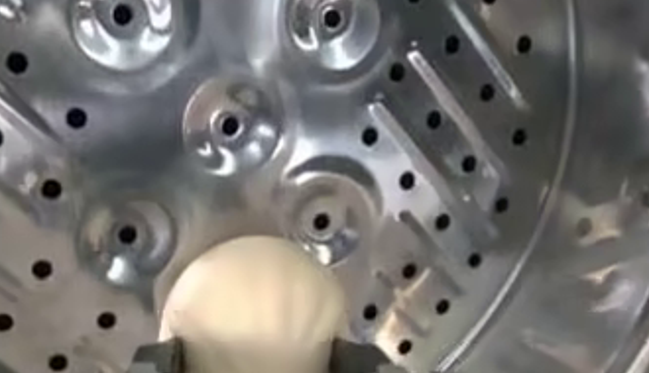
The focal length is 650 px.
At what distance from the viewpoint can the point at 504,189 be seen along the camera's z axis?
27.3 centimetres

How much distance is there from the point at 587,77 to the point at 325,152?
10.9cm

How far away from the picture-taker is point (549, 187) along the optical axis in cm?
28.1

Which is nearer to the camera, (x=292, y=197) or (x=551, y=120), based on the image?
(x=292, y=197)

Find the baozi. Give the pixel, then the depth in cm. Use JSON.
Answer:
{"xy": [244, 324], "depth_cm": 22.3}

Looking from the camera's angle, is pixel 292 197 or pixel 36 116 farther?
pixel 292 197

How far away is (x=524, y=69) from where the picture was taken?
0.26 meters

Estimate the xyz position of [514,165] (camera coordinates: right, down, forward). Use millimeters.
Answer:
(74, -8, 272)

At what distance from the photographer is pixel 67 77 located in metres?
0.20

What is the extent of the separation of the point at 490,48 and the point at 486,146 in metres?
0.04

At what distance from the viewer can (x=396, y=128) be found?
24.6 centimetres

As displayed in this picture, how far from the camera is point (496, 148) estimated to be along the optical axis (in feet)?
0.88

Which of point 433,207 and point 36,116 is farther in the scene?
point 433,207

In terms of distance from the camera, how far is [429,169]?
0.26 meters

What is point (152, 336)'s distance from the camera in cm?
22.8

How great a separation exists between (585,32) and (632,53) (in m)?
0.02

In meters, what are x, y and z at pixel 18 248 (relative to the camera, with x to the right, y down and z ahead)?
(-0.101, 0.020, 0.200)

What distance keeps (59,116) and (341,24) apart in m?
0.10
